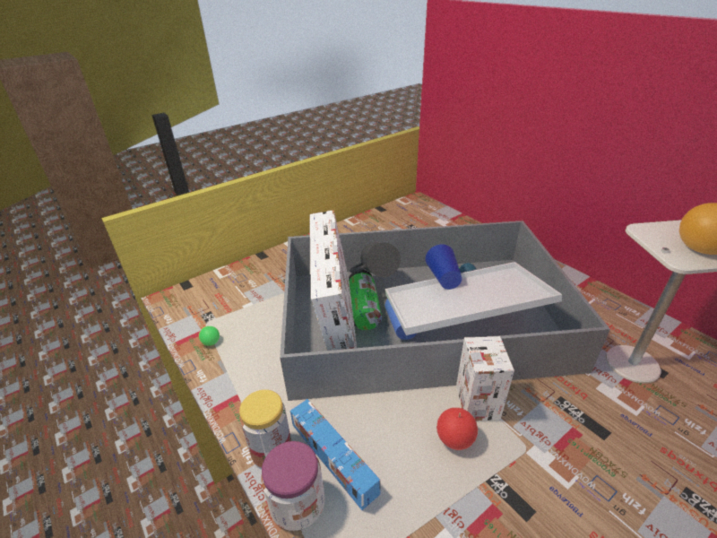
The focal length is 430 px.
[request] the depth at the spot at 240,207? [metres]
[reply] 1.159 meters or so.
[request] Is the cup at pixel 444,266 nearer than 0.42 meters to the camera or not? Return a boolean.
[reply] false
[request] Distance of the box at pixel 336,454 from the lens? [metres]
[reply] It's 0.686 meters away.
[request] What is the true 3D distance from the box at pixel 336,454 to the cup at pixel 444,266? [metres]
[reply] About 0.439 meters apart.
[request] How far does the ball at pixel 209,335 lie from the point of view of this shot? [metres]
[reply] That's 0.922 meters.
